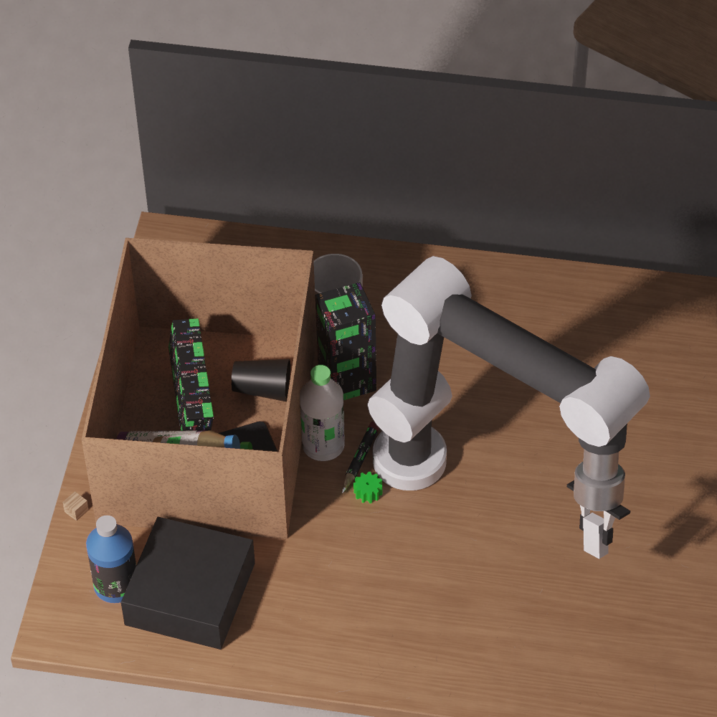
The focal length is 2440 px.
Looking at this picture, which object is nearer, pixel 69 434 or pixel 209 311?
pixel 209 311

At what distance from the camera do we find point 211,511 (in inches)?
146.95

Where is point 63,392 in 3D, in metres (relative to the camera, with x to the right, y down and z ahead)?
(-0.607, 0.070, 5.016)

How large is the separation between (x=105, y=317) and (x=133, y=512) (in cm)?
143.2

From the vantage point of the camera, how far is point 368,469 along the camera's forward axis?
3850mm

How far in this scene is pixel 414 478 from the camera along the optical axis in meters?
3.80

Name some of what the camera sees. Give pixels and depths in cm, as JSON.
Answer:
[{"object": "marker", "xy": [361, 454], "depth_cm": 384.8}, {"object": "cup", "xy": [262, 378], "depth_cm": 388.7}]

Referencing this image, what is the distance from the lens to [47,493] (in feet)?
15.94

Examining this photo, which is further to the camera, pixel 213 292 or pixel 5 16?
pixel 5 16

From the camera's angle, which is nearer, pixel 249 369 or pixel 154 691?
pixel 249 369

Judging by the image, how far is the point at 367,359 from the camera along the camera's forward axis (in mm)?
3874

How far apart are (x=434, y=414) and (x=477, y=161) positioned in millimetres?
546

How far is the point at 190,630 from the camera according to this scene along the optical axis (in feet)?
11.90

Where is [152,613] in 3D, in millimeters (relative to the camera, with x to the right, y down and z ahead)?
(-306, 379, 3622)

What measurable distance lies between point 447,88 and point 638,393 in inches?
28.99

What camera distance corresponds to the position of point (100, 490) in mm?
3720

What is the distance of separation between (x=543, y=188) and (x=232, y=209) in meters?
0.56

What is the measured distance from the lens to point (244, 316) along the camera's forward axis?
13.069 feet
